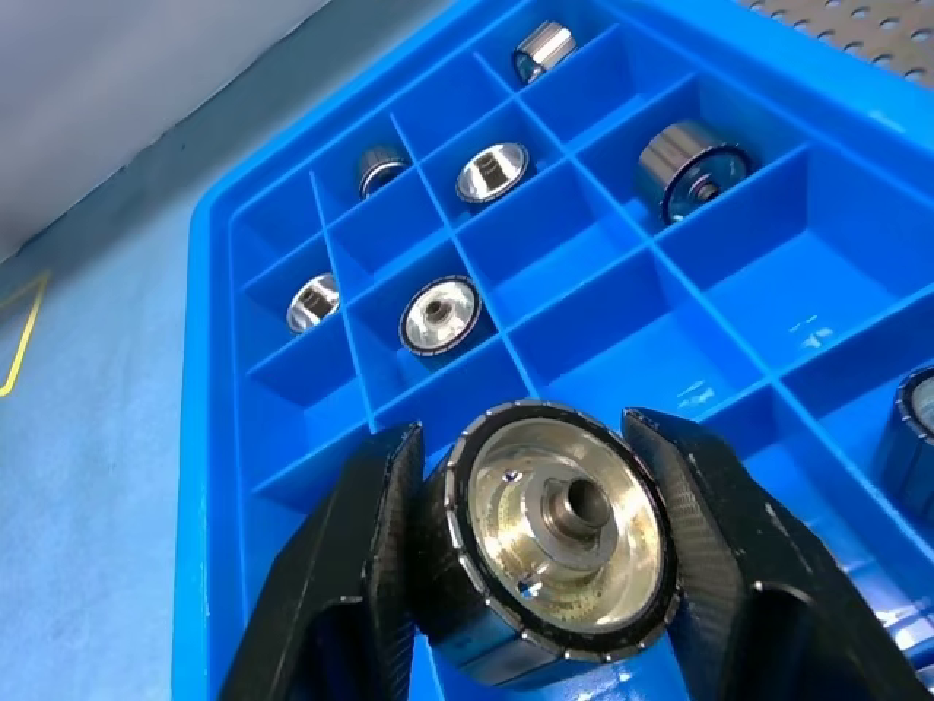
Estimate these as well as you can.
is the metal roller at column 543, row 562 thinner than 6 centimeters across
Answer in JSON. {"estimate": true}
From the camera, how far is the metal roller at column 543, row 562, in cm? Answer in JSON. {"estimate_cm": 8.1}
